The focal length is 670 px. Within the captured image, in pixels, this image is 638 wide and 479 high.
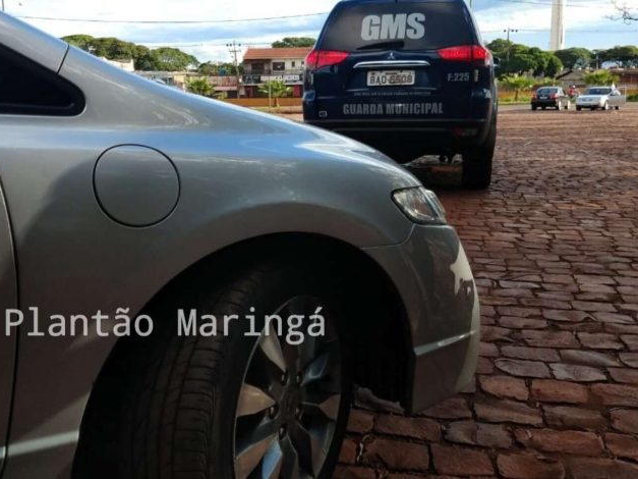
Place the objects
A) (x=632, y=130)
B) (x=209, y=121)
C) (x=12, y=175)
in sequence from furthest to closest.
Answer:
(x=632, y=130) > (x=209, y=121) > (x=12, y=175)

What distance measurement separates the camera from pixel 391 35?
638 centimetres

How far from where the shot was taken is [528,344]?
331 centimetres

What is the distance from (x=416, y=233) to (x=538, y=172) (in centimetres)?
812

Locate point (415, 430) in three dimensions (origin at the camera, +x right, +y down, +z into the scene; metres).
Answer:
(0.36, 0.72, 2.54)

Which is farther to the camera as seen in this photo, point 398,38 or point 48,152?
point 398,38

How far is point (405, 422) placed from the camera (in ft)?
8.52

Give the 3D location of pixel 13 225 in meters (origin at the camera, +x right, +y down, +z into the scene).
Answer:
(-0.57, -0.03, 1.25)

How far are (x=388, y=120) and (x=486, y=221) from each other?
1308 millimetres

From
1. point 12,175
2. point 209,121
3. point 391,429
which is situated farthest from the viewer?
point 391,429

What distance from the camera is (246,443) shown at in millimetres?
1684

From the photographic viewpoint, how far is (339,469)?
2.27 metres

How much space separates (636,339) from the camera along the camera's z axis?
3350mm

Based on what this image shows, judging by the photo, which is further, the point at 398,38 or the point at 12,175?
the point at 398,38

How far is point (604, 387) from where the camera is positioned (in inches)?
112

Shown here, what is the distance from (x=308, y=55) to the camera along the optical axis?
6.61 meters

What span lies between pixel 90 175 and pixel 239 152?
380 mm

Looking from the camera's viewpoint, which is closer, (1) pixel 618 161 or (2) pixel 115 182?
(2) pixel 115 182

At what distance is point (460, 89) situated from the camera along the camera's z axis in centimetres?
620

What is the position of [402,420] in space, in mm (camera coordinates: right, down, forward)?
(323, 699, 2616)

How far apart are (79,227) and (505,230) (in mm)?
4825

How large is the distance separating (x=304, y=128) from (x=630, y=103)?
213 ft

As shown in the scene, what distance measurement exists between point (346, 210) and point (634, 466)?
1.39 m
